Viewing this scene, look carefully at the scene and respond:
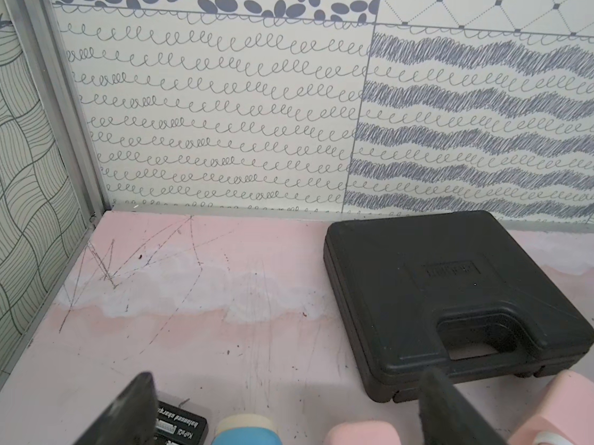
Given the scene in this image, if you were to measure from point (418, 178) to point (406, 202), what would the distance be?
4.4 centimetres

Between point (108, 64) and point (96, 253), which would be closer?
point (108, 64)

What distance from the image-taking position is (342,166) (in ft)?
1.767

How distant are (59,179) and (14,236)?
0.106 meters

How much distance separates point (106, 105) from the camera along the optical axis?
0.474m

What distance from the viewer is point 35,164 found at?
0.437 m

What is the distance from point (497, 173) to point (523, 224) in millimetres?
102

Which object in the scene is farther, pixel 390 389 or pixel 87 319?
pixel 87 319

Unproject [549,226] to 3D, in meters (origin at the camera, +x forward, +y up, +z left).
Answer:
(0.590, -0.003, -0.406)

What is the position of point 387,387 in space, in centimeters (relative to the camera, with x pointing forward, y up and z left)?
(33.8, -13.7, -8.0)

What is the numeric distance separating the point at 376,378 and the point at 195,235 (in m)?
0.301

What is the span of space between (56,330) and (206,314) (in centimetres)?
15.9

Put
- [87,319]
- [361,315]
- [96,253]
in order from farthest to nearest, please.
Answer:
[96,253]
[87,319]
[361,315]

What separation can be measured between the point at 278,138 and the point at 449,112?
0.785 ft

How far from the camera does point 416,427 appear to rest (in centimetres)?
35.7

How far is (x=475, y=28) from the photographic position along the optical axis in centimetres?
42.0

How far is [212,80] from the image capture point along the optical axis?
1.496 ft

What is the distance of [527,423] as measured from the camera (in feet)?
1.014

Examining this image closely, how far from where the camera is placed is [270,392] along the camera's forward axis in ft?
1.214

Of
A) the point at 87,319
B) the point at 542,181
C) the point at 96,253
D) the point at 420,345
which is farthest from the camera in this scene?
the point at 542,181

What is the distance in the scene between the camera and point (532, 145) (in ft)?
1.704

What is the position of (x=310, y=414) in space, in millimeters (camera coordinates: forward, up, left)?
(358, -169, -12)
